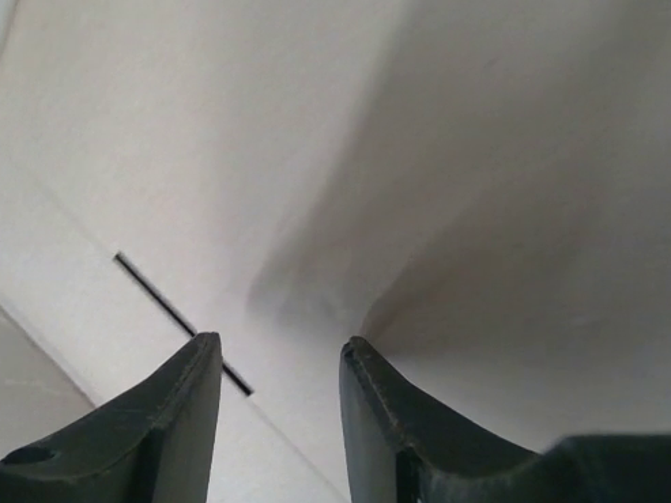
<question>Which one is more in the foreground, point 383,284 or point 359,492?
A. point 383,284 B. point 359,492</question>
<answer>B</answer>
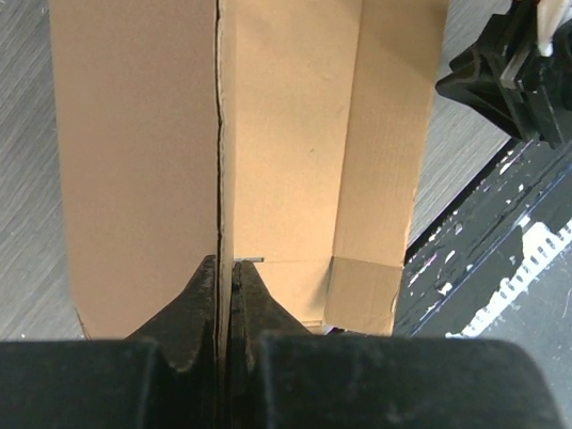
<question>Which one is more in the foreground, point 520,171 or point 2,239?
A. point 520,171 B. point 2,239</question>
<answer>B</answer>
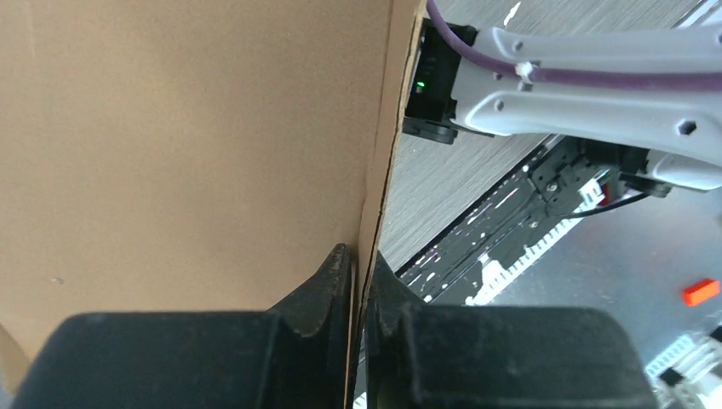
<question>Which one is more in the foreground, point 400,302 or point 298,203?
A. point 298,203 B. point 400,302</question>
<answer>B</answer>
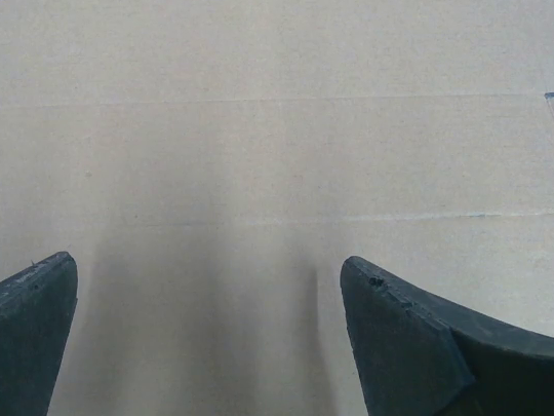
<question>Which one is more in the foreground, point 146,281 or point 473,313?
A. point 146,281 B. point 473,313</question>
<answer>B</answer>
